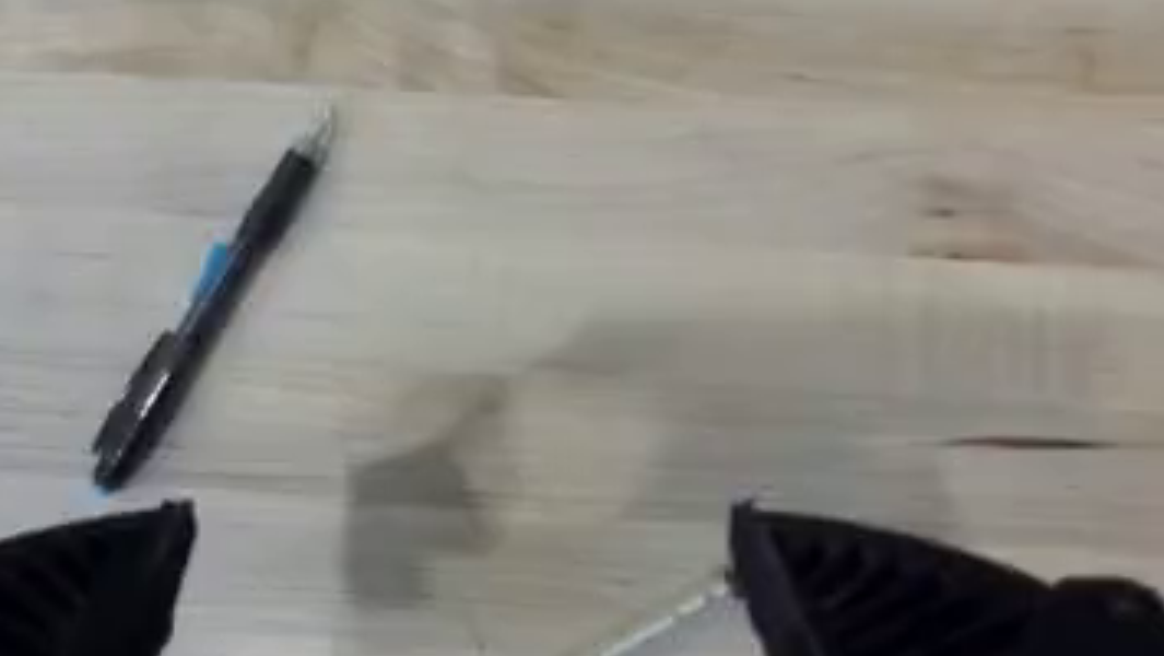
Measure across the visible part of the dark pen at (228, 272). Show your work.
Real size ≈ 14.5 cm
Endpoints: (99, 484), (329, 109)
Apparent size = √((329 − 99)² + (484 − 109)²) = 440 px
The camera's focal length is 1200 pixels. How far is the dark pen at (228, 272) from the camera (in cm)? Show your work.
Depth = focal length × real size ÷ apparent size = 1200 × 14.5 ÷ 440 = 39.5 cm
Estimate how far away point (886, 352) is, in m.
0.39
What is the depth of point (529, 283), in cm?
39.6
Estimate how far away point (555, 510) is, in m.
0.40
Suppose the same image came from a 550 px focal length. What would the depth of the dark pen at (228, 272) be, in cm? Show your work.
Depth = focal length × real size ÷ apparent size = 550 × 14.5 ÷ 440 = 18.1 cm
